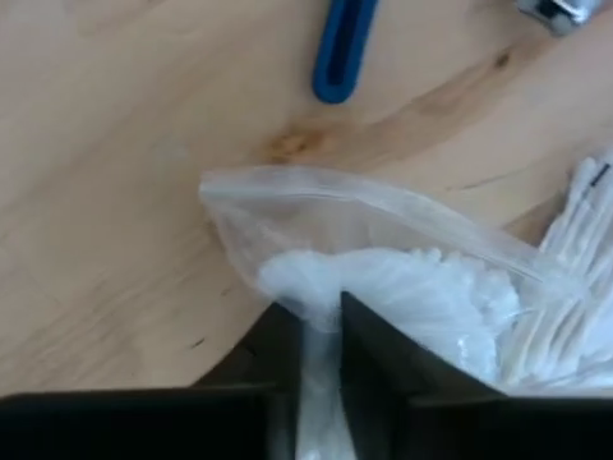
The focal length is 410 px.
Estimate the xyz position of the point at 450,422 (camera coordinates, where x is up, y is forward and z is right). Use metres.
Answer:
(-0.023, 0.050, 0.017)

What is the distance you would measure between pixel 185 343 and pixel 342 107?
0.085 meters

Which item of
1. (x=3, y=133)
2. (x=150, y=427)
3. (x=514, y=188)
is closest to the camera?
(x=150, y=427)

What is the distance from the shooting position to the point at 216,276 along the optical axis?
0.398ft

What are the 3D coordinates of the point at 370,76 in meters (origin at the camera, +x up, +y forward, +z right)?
(0.039, 0.107, 0.016)

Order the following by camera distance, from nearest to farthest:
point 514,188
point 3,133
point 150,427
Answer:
point 150,427 < point 3,133 < point 514,188

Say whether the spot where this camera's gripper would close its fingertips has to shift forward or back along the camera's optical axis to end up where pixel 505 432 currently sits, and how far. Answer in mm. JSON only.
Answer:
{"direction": "back", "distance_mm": 70}

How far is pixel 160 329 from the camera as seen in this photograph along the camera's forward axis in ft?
0.407

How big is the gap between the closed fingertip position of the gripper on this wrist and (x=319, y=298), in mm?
8

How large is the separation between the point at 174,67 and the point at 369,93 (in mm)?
49

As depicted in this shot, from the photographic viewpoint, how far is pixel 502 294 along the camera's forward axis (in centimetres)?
12.4

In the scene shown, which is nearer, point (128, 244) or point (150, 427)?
point (150, 427)

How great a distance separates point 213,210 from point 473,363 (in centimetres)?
8.3

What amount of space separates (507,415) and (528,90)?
10.5 cm

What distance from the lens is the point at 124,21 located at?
0.297ft

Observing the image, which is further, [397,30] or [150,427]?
[397,30]

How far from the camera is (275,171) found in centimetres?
11.2

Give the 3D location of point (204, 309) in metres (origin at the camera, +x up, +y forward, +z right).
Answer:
(-0.025, 0.125, -0.031)

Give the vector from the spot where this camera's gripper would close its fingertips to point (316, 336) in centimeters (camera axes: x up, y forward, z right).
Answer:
(-0.4, -1.4, 0.0)

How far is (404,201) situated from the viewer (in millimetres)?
122

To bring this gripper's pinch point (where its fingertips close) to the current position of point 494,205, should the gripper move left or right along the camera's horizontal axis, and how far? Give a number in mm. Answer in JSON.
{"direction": "right", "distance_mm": 55}

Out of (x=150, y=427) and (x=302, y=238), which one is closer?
(x=150, y=427)

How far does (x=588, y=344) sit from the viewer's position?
0.441 ft

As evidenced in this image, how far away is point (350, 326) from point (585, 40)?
100 millimetres

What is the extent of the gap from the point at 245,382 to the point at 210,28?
3.09 inches

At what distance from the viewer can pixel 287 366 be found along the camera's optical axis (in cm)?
6.7

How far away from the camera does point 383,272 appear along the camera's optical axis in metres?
0.109
